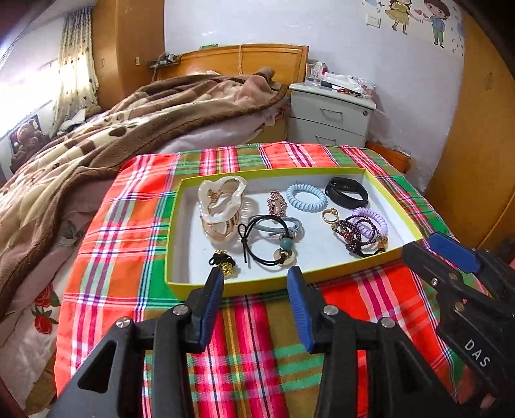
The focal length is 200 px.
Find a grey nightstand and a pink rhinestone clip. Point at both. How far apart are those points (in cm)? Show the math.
Grey nightstand: pixel (332, 116), depth ≈ 75.9 cm
Pink rhinestone clip: pixel (277, 201), depth ≈ 24.8 cm
Gap across the image ≈ 55.4 cm
Depth gap = 75.9 - 24.8 = 51.1 cm
Total distance = √(gap across the image² + depth gap²) = √(55.4² + 51.1²) = 75.4 cm
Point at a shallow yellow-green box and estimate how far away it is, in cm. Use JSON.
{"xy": [391, 206], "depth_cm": 22.8}
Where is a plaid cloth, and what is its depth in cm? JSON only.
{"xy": [251, 347], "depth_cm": 13.6}
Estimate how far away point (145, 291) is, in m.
0.162
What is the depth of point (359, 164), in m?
0.343
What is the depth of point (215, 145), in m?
0.558
